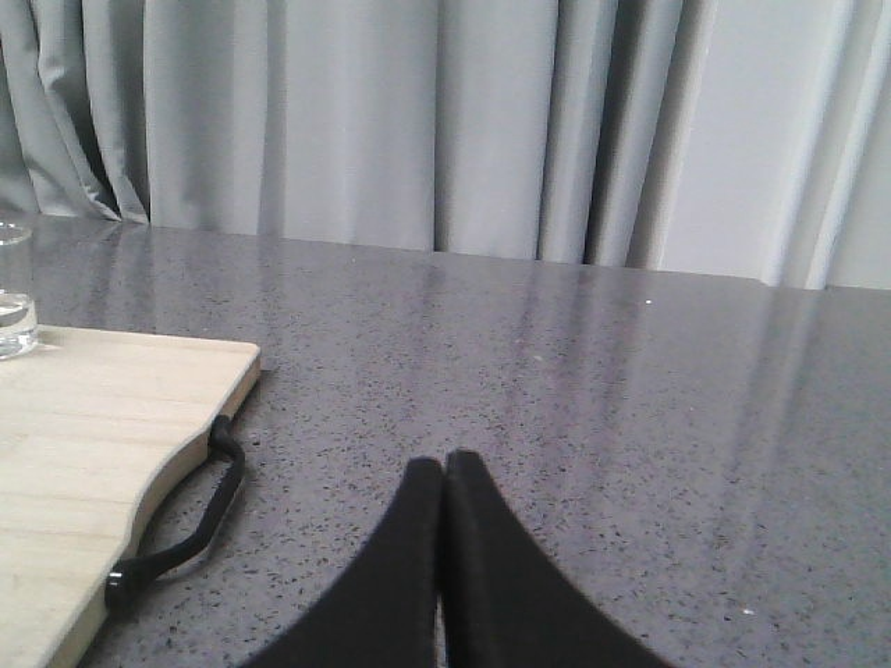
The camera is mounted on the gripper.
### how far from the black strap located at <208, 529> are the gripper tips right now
17 centimeters

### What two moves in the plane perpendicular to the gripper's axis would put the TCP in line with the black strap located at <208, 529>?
left by 9 centimeters, down by 9 centimeters

